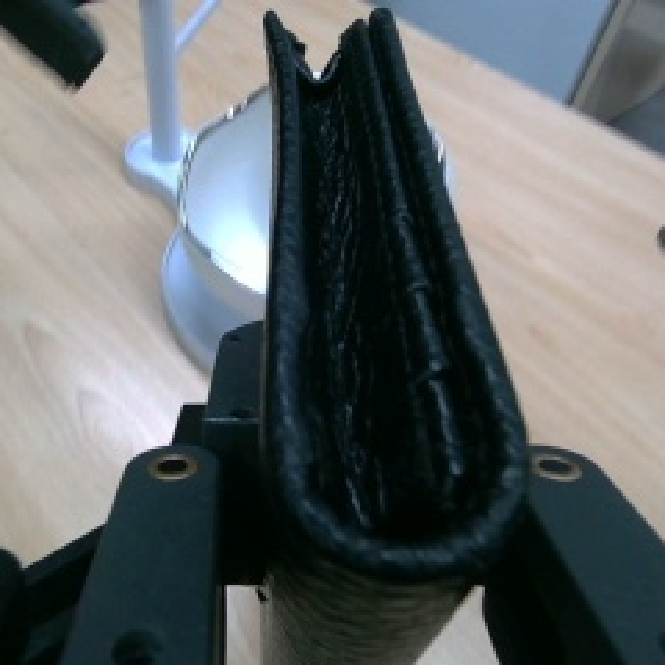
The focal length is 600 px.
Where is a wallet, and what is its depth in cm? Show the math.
Location: (441, 425)
Endpoints: (267, 338), (494, 338)
Size in the image = 494 − 267 = 227 px
Actual size ≈ 2.6 cm
Distance = focal length × actual size ÷ size in the image = 600 × 2.6 ÷ 227 = 6.9 cm
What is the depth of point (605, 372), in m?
0.33
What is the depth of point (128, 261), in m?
0.36
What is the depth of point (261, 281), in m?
0.26
